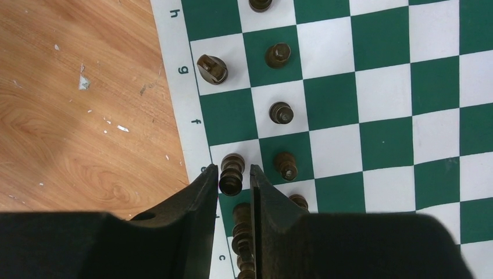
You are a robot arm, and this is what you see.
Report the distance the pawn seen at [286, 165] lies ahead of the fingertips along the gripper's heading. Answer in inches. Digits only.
0.4
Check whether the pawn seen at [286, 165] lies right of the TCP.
yes
